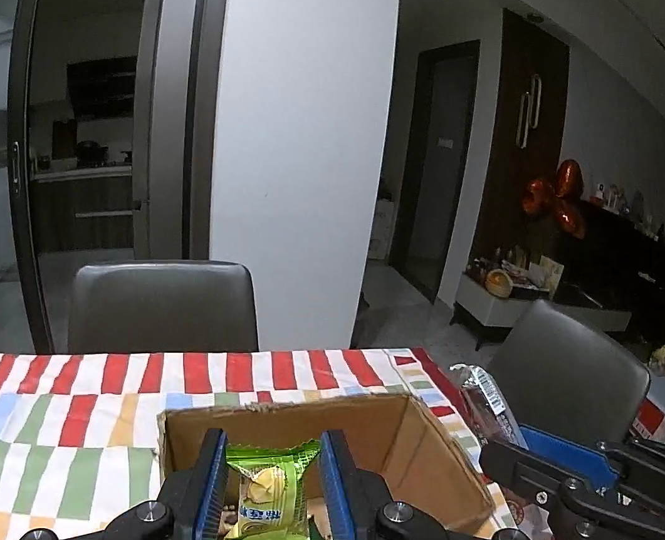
The distance between the lens and the spot at pixel 165,129 is 1.28 m.
Looking through the camera, the spot at pixel 154,72 is about 1.23 m away.
The additional distance from the camera to the spot at pixel 535,63, beyond the spot at pixel 216,223, is 0.84 m.
From where the picture was taken, the spot at pixel 359,321 is about 2.48 m away.
